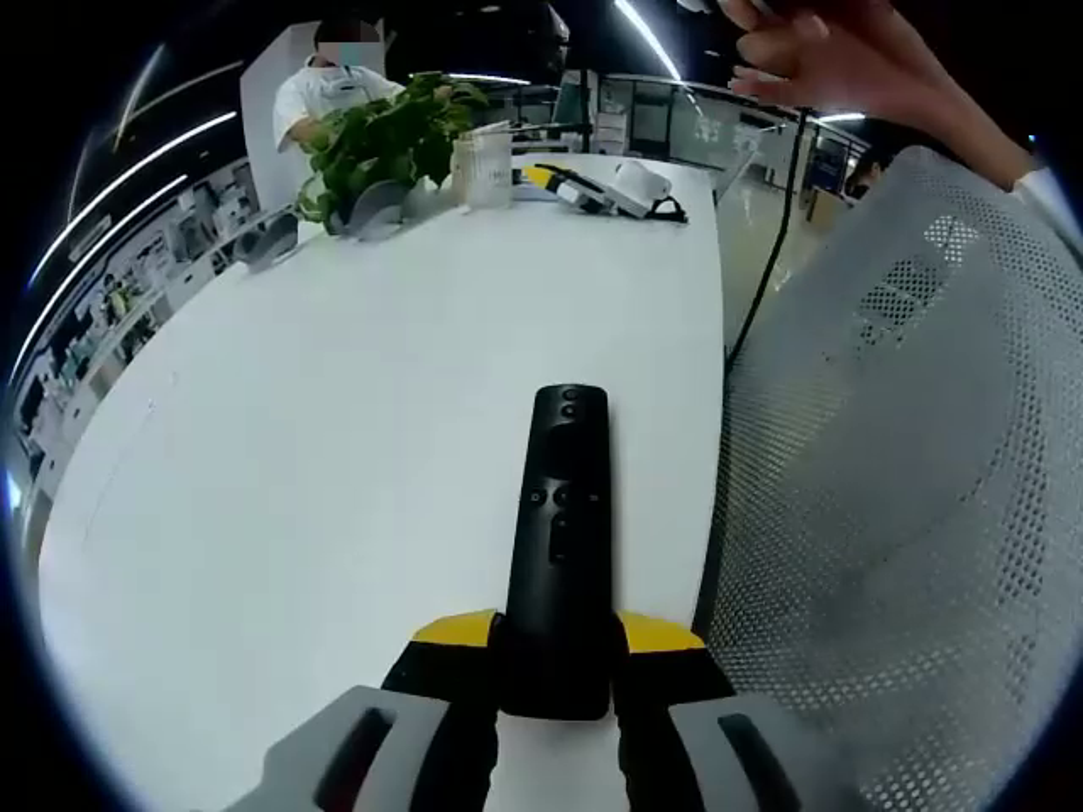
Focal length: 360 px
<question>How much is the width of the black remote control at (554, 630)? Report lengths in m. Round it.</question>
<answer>Somewhere near 0.03 meters.</answer>
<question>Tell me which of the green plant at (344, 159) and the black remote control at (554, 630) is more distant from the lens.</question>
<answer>That's the green plant.</answer>
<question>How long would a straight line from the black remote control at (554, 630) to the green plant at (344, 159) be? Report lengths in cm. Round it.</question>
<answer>About 69 centimeters, straight-line.</answer>
